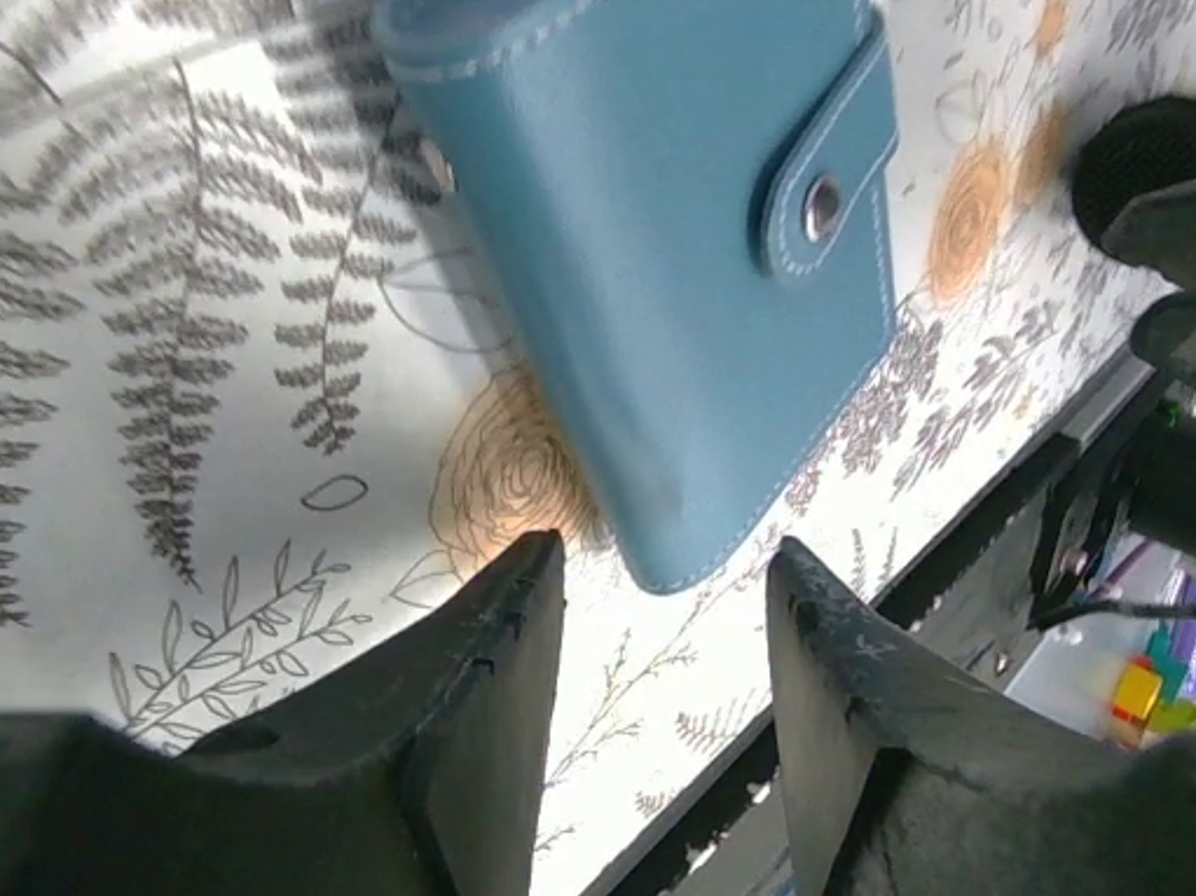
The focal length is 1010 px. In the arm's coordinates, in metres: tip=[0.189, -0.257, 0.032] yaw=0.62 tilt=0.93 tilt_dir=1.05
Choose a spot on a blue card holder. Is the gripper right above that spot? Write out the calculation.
Blue card holder: pixel (630, 36)
Where the gripper would land: (611, 529)
Error right in the picture ≈ -0.003 m
Error up in the picture ≈ 0.072 m
Picture right, in the arm's axes = (cos(yaw), sin(yaw)) = (cos(0.62), sin(0.62)) = (0.814, 0.581)
Picture up, in the arm's axes = (-sin(yaw), cos(yaw)) = (-0.581, 0.814)
Move = error right · picture right + error up · picture up = -0.003 · (0.814, 0.581) + 0.072 · (-0.581, 0.814) = (-0.044, 0.057) m
New position = tip + move = (0.189, -0.257) + (-0.044, 0.057) = (0.145, -0.200) m
Distance to move = √((-0.044)² + 0.057²) = 0.072 m
Lined up (within 0.02 m)? 0.072 ≥ 0.02, so no
